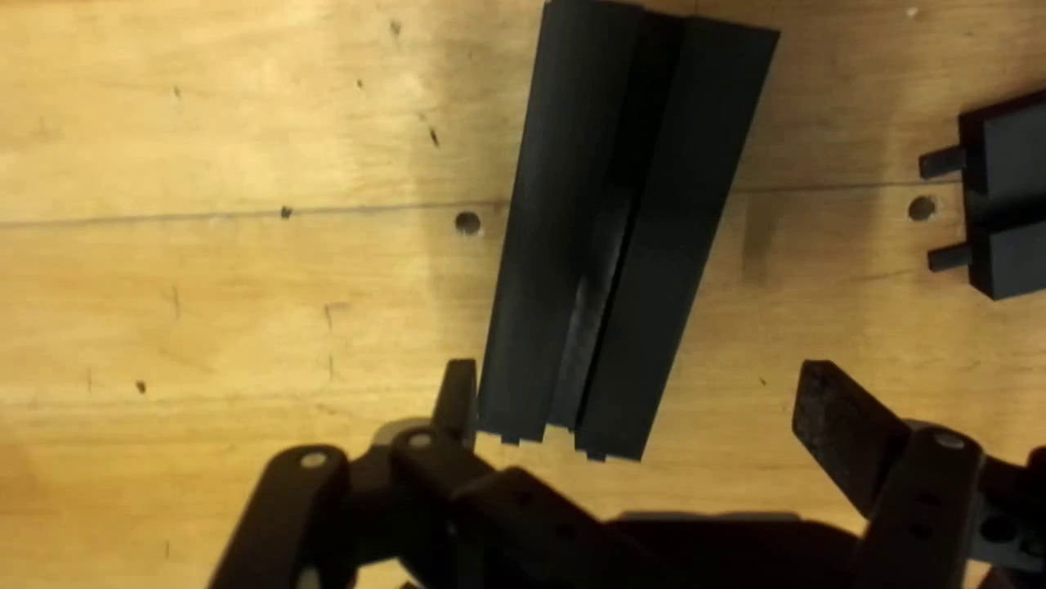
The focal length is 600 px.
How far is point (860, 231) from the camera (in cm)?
21.3
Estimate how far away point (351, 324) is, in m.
0.245
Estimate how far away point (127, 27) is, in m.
0.204
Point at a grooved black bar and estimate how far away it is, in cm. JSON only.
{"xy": [728, 50], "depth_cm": 15.6}
